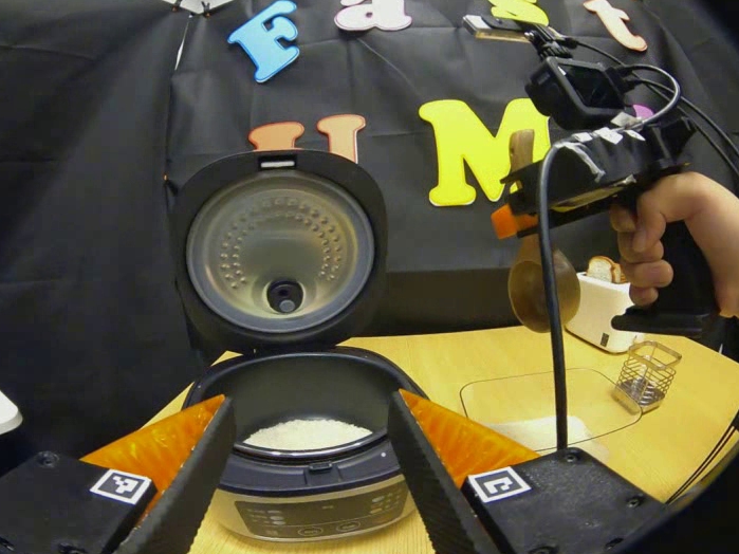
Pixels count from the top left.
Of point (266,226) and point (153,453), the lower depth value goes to point (153,453).
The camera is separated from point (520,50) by 0.617 m.
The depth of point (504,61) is 0.637 m.
